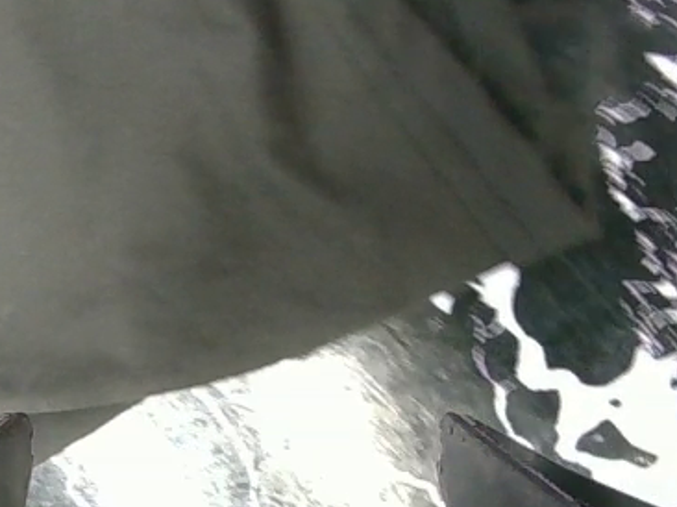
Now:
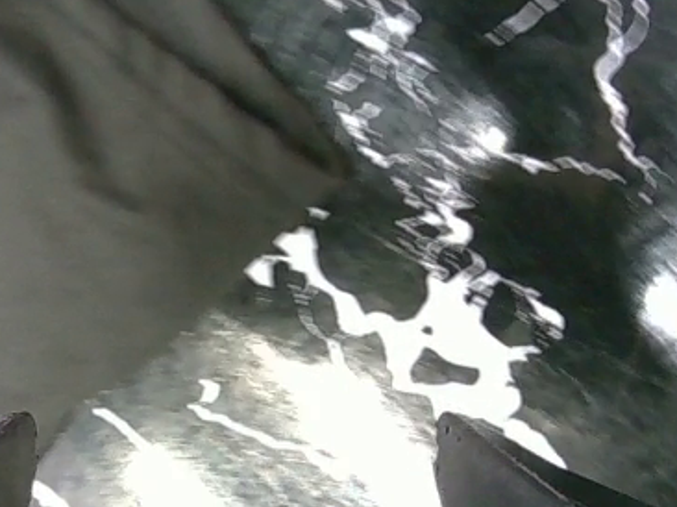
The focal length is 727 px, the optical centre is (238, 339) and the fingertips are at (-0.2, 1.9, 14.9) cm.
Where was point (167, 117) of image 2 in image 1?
[402, 95]
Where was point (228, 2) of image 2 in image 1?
out of view
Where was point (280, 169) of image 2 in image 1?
[526, 193]
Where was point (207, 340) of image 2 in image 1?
[356, 352]
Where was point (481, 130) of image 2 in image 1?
out of view
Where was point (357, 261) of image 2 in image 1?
[562, 312]
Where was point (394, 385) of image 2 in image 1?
[556, 449]
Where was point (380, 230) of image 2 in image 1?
[601, 285]
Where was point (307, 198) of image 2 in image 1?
[551, 239]
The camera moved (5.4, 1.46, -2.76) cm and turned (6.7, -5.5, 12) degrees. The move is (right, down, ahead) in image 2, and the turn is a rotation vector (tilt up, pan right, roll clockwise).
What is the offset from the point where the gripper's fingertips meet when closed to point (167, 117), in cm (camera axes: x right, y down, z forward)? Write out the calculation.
Match in image 1: (402, 95)
Lens distortion: small
Corrected for the turn = (402, 95) rotated by (-6.7, 5.5, -12) degrees = (424, 146)
Shift in x = 424 - 167 = 257 px
Pixels from centre = 424 - 238 = 186 px
Depth = (focal length * move right - pixels from centre * move ahead) / shift = (727 * 5.4 - 186 * (-2.76)) / 257 = (3925.8 - (-513.36)) / 257 = 4439.16 / 257 = 17.3 cm
Right of the camera = (x - centre x) * depth / focal length = (167 - 238) * 17.3 / 727 = -1.7 cm
Down from the camera = (y - centre y) * depth / focal length = (117 - 339) * 17.3 / 727 = -5.3 cm
From the fingertips = (right, down, depth) - fingertips = (-1.7, -5.3, 17.3) - (-0.2, 1.9, 14.9) = (-1.5, -7.2, 2.4) cm
Would closing now pinch that exact spot? no
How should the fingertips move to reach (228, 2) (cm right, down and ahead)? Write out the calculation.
Match in image 1: out of view, so can't triangulate
Depth ≈ 16.8 cm
Right of the camera = (x - centre x) * depth / focal length = (228 - 238) * 16.8 / 727 = -0.2 cm
Down from the camera = (y - centre y) * depth / focal length = (2 - 339) * 16.8 / 727 = -7.8 cm
From the fingertips = (right, down, depth) - fingertips = (-0.2, -7.8, 16.8) - (-0.2, 1.9, 14.9) = (0.0, -9.7, 1.9) cm
Would closing now pinch that exact spot? no
